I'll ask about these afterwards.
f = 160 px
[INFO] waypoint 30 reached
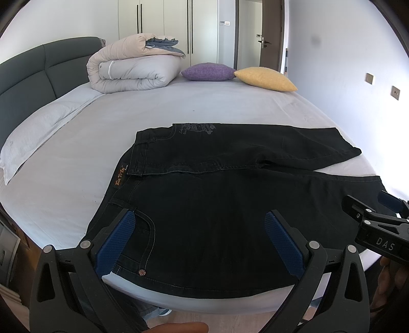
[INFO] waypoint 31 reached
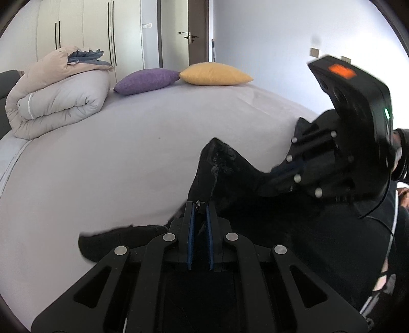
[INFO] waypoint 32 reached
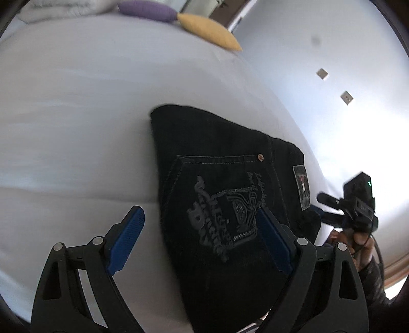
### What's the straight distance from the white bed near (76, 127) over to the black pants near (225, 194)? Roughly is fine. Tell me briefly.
Around 19 cm, point to point.

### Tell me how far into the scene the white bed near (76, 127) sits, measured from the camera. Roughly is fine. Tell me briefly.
Somewhere near 14 cm.

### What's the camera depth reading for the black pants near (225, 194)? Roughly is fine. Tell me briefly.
About 17 cm.

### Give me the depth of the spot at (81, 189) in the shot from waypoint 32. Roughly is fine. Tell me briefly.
About 12 cm from the camera.

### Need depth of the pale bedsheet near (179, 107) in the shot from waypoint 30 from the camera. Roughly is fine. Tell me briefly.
Depth: 64 cm.

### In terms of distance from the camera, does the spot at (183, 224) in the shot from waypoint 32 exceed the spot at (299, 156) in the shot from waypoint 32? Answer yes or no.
no

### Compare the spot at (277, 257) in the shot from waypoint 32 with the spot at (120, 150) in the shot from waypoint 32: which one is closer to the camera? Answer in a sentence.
The closer one is the spot at (277, 257) in the shot from waypoint 32.

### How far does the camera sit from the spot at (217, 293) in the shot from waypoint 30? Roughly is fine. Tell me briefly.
Around 17 cm.

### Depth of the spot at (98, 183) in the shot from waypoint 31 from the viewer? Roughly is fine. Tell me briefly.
Estimated at 30 cm.

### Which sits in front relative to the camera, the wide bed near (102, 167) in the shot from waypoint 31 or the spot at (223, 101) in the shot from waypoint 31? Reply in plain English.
The wide bed near (102, 167) in the shot from waypoint 31, by the look of it.

